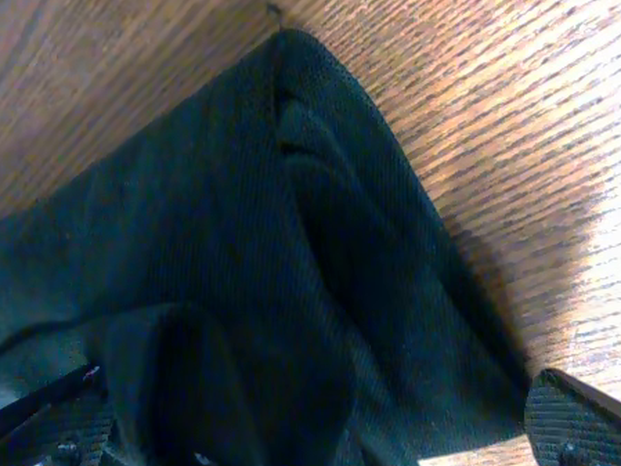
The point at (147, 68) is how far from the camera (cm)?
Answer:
About 10.7 cm.
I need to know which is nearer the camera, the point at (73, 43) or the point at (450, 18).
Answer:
The point at (450, 18).
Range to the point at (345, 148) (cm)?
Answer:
About 9.4 cm.
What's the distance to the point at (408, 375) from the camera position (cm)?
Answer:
About 10.6 cm.
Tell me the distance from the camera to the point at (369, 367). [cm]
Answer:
About 10.8 cm.
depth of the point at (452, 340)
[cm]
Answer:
About 9.9 cm.
